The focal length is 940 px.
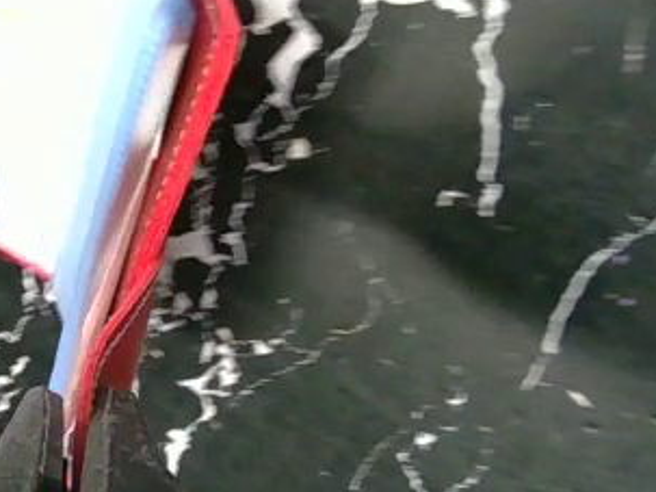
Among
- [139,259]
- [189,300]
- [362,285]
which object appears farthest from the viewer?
[189,300]

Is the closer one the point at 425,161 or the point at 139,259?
the point at 139,259

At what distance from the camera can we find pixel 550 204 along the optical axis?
199mm

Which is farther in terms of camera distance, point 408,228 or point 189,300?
point 189,300

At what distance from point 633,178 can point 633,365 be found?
3.8 centimetres

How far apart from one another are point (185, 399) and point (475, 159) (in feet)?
0.331

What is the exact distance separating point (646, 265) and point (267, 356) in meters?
0.088

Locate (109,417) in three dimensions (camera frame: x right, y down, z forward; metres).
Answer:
(-0.029, 0.023, 0.120)

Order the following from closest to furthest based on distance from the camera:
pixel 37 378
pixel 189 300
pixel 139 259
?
pixel 139 259 < pixel 189 300 < pixel 37 378

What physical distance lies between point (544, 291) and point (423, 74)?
51mm

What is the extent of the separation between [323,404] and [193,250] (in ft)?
0.164

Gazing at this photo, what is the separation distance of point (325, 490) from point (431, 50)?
0.363 feet

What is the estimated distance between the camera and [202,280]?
0.778 feet

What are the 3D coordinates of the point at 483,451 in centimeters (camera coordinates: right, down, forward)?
(3.4, 4.6, 22.0)

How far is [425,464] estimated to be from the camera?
22.7 centimetres

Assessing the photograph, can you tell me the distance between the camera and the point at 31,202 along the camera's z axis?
0.797 feet

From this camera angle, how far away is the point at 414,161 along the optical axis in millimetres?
207

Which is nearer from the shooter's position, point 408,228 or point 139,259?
point 139,259

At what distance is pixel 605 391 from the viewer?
206mm

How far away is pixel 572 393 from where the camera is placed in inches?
8.20

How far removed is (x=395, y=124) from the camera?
207mm

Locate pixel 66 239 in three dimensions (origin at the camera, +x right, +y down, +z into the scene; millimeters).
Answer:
(-69, -2, 242)

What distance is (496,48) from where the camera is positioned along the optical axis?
0.640ft
